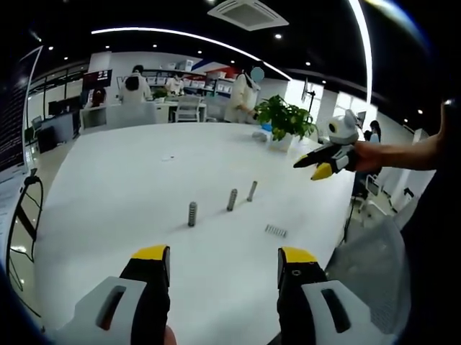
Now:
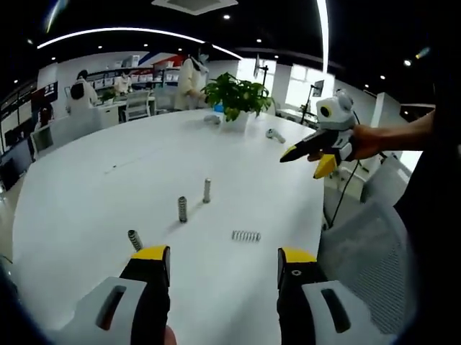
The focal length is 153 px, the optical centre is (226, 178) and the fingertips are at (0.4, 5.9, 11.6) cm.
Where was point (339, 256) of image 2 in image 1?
[350, 267]
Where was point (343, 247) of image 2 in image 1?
[352, 259]
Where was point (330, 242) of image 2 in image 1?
[342, 254]
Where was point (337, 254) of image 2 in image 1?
[348, 265]
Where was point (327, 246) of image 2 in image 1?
[340, 257]
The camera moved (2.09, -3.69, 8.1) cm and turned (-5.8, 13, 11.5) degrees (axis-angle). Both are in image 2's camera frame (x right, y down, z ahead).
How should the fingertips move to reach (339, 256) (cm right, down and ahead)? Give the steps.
Same point in image 1: (350, 267)
Lens distortion: too large to triangulate
Depth: about 20.7 cm
Right of the camera: about 22.1 cm
Down from the camera: about 15.1 cm
Offset = (right, down, depth) - fingertips = (22.1, 15.1, 20.7) - (0.4, 5.9, 11.6) = (21.7, 9.2, 9.1) cm
Between the fingers? no
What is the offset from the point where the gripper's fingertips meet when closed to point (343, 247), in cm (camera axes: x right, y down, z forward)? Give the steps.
Same point in image 1: (352, 259)
Lens distortion: too large to triangulate
Depth: about 21.2 cm
Right of the camera: about 23.1 cm
Down from the camera: about 13.6 cm
Offset = (right, down, depth) - fingertips = (23.1, 13.6, 21.2) - (0.4, 5.9, 11.6) = (22.7, 7.7, 9.6) cm
Between the fingers? no
